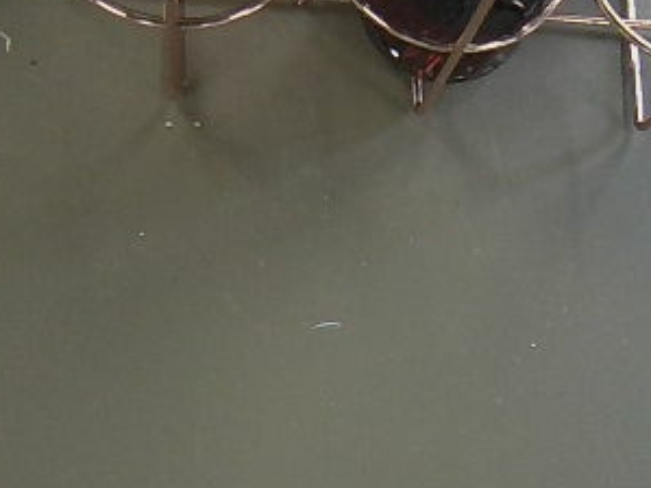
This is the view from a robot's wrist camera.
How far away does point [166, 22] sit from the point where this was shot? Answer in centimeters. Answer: Looks like 37.5 centimeters.
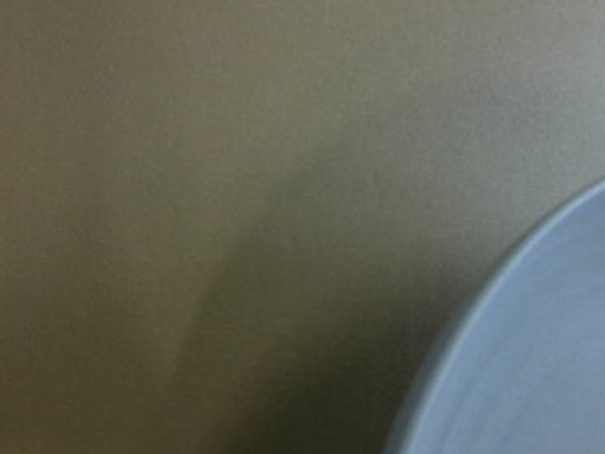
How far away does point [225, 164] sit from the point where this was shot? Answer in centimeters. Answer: Looks like 17.5 centimeters.
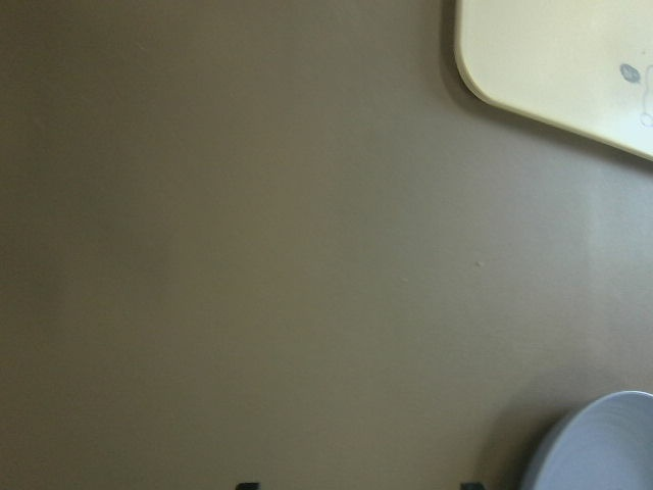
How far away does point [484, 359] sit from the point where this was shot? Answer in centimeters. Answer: Looks like 33.6 centimeters.
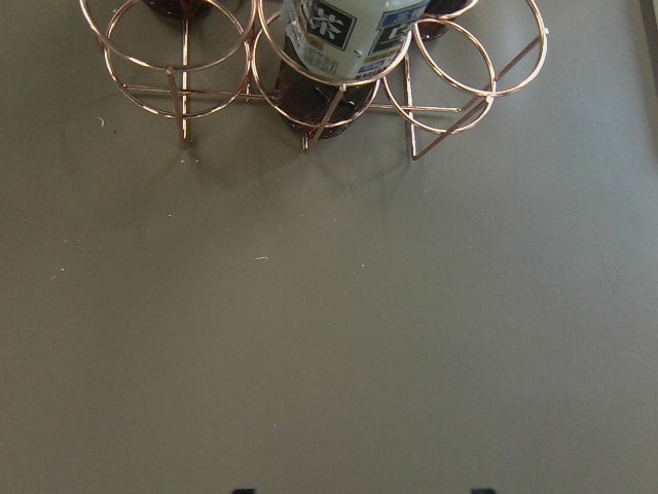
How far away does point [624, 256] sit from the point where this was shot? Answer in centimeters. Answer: Looks like 42.2 centimeters.
